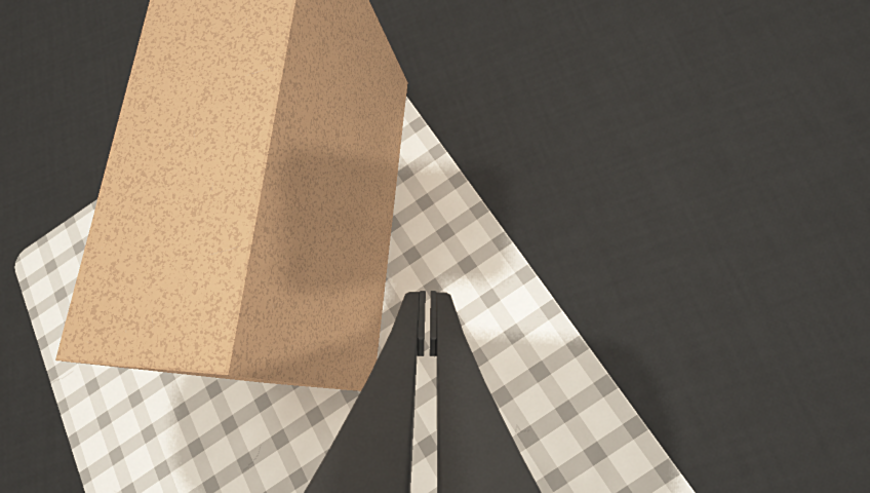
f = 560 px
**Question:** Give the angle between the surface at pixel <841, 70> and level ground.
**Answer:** ~0 degrees.

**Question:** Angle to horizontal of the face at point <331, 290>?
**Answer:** ~90 degrees.

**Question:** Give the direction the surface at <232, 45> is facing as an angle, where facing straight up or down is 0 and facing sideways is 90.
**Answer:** ~0 degrees.

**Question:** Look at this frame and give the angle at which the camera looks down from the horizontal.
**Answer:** ~69 degrees.

